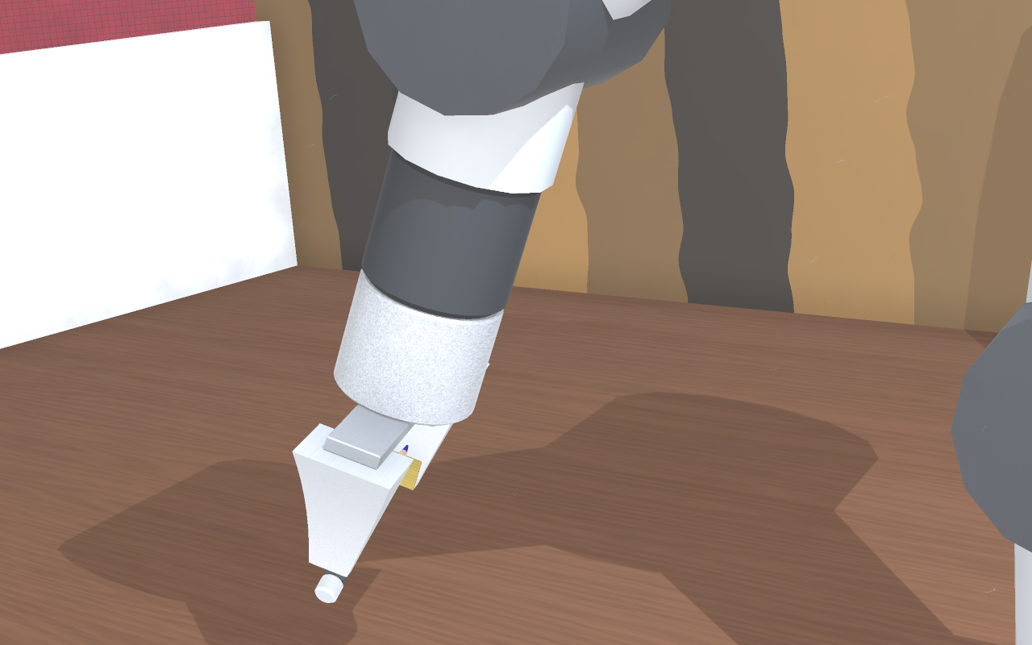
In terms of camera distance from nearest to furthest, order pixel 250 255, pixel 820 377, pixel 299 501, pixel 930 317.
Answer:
pixel 299 501, pixel 820 377, pixel 930 317, pixel 250 255

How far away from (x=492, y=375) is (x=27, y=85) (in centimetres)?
53.3

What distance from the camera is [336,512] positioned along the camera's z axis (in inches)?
25.21

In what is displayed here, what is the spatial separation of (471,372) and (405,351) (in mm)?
30

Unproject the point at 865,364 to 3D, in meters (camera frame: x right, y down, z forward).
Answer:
(0.253, 0.031, 1.207)

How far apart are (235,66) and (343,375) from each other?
1.06m

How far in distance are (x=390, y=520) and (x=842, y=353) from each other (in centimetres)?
42.8

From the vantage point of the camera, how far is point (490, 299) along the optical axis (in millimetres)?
641

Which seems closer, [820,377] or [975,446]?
[975,446]

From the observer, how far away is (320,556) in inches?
25.87

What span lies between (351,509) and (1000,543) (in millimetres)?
388

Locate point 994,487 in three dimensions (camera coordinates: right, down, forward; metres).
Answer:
(0.151, 0.052, 0.525)

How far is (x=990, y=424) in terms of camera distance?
52.0cm

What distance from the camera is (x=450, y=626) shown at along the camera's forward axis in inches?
32.04

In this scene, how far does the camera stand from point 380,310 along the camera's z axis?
64.1 cm

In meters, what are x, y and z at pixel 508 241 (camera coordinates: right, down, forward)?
(-0.003, -0.031, 0.632)

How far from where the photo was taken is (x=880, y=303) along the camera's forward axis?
1322 mm

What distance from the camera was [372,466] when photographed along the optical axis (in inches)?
24.55

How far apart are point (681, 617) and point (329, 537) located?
0.732 feet

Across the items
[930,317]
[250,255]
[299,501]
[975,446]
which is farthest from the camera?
[250,255]

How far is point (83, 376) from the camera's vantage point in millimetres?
1362

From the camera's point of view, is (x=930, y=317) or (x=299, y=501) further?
(x=930, y=317)
